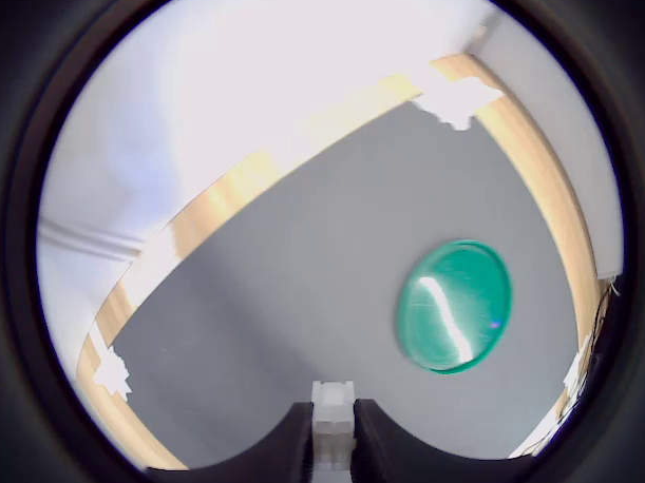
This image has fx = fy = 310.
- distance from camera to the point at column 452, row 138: 18.4 centimetres
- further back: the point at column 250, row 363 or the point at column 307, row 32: The point at column 250, row 363
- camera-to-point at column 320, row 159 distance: 18.0 centimetres
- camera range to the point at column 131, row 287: 16.6 centimetres
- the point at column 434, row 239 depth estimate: 17.3 centimetres
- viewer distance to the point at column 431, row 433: 15.0 centimetres
